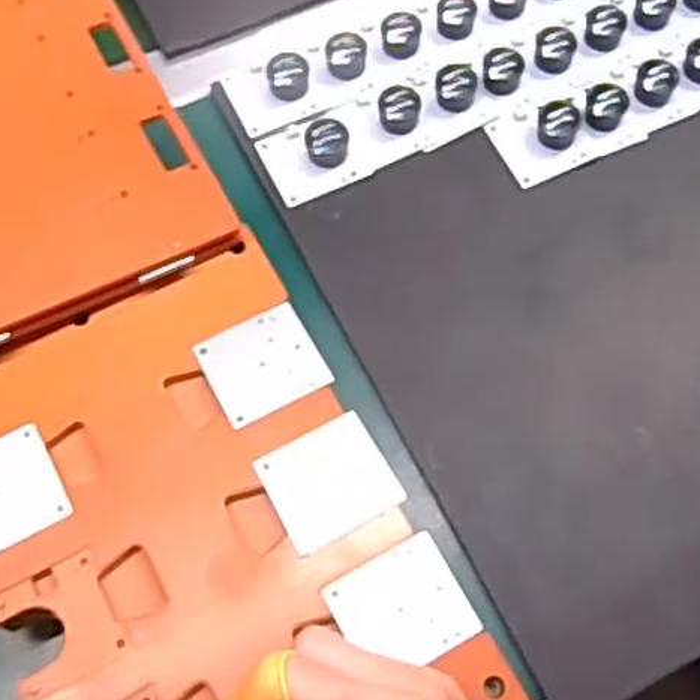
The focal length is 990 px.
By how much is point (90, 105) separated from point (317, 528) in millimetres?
223

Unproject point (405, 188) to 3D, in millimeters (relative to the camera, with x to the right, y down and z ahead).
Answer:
(28, -82, 501)

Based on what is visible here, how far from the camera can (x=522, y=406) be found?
1.478 ft

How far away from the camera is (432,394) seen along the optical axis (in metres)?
0.454

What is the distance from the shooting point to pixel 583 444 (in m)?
0.443

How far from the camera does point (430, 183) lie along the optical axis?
0.503 m

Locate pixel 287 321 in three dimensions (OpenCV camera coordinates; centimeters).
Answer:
(-2.8, -1.3, 43.8)

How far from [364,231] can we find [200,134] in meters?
0.103

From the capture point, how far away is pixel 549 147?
50.8cm

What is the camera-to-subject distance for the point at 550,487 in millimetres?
437

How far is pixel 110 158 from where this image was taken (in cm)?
45.2

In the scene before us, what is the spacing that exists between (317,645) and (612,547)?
0.150 metres

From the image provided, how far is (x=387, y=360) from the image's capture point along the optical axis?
1.511ft

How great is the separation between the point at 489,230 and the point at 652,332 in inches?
3.71

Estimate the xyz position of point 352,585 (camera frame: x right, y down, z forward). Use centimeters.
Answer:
(0.1, 9.3, 38.9)

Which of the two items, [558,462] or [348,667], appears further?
[558,462]

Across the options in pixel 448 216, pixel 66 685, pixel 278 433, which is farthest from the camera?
pixel 448 216

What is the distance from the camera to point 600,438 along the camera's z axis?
44.3 cm

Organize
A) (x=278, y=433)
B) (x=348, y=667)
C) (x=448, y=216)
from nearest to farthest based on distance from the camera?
1. (x=348, y=667)
2. (x=278, y=433)
3. (x=448, y=216)

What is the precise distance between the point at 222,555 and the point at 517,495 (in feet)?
0.435

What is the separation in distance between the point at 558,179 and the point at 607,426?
0.136 metres

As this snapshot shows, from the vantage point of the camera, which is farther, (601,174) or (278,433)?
(601,174)

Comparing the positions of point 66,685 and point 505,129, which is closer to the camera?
point 66,685
